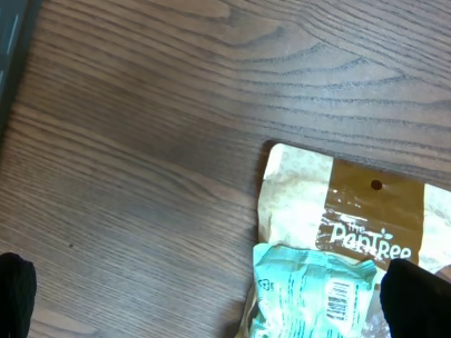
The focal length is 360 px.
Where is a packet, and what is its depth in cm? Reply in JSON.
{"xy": [314, 287], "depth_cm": 23.6}
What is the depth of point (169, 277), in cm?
29.4
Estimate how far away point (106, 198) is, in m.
0.29
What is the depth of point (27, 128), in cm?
28.0
